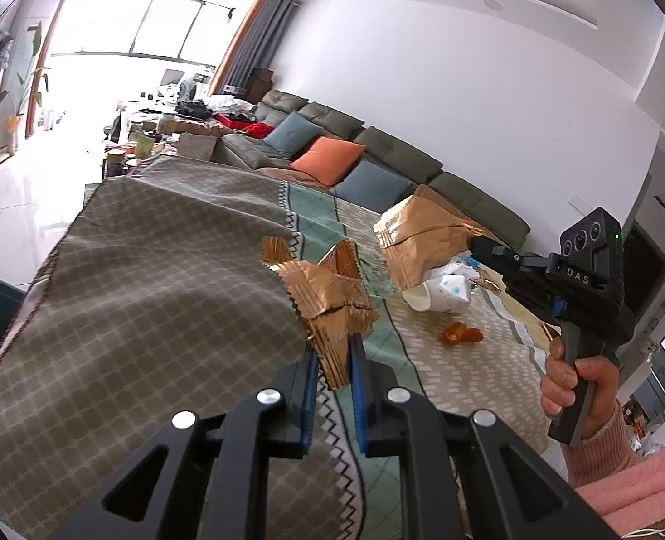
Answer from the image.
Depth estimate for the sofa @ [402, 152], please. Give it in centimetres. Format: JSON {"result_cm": 176.2}
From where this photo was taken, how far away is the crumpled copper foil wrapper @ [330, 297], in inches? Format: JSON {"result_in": 4.6}
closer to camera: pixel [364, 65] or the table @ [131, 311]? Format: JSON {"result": "table @ [131, 311]"}
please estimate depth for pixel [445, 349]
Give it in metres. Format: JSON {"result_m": 0.270}
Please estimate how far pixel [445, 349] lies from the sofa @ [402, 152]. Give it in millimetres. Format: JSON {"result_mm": 1777}
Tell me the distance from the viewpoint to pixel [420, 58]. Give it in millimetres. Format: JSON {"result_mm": 1702}
